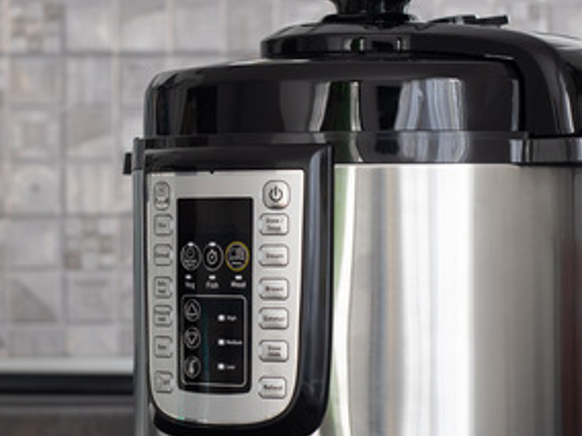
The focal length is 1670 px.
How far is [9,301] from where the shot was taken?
97.4 inches

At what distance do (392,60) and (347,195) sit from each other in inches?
3.0

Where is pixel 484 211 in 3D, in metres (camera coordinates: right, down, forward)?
(0.09, 0.00, 0.81)

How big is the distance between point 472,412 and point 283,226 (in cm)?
13

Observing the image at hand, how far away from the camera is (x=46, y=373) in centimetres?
230

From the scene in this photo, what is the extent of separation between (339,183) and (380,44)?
0.08m

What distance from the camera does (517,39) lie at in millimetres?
839

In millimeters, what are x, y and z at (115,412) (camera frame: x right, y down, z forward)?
(-207, 230, 1977)

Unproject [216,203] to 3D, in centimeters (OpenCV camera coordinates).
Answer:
(-4, -1, 83)

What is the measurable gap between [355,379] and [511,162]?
13 cm

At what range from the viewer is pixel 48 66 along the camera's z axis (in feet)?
8.11

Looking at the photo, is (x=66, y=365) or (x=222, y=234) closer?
(x=222, y=234)

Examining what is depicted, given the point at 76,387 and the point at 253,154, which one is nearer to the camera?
the point at 253,154

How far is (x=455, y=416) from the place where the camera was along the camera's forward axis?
0.81 m

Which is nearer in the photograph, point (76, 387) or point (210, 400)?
point (210, 400)

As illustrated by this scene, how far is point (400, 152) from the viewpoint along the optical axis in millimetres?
802

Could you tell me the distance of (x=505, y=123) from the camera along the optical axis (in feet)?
2.71

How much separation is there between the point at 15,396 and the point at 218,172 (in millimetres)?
1355

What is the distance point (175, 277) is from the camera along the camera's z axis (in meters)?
0.85

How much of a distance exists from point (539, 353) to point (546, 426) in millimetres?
37

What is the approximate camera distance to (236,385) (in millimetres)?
825
